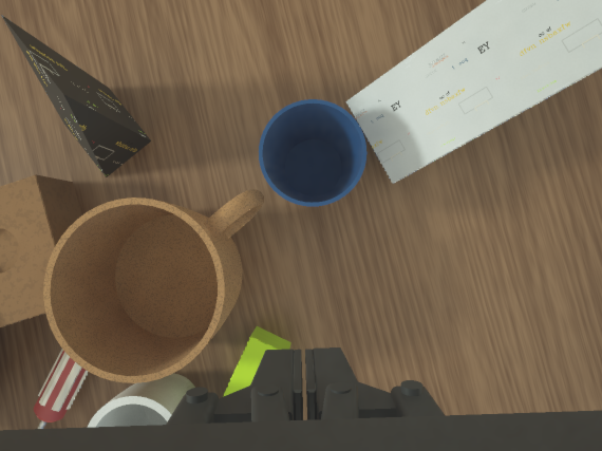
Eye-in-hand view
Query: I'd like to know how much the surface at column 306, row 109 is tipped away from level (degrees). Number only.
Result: 85
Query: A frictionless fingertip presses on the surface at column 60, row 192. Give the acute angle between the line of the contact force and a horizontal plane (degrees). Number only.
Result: 0
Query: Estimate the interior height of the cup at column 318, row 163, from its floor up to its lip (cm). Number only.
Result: 5.9
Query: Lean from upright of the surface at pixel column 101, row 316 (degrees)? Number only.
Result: 3
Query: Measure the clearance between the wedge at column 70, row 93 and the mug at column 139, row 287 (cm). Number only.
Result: 3.8
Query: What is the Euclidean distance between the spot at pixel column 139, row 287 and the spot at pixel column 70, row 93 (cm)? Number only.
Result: 13.1
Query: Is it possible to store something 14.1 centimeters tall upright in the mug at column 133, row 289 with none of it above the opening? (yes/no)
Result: no
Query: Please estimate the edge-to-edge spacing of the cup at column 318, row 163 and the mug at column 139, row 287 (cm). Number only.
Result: 0.8
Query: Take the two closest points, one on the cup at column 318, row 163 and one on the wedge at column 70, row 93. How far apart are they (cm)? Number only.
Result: 8.0
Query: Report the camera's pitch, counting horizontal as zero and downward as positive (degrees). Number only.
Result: 88
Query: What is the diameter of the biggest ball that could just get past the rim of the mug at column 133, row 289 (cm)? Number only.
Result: 8.2
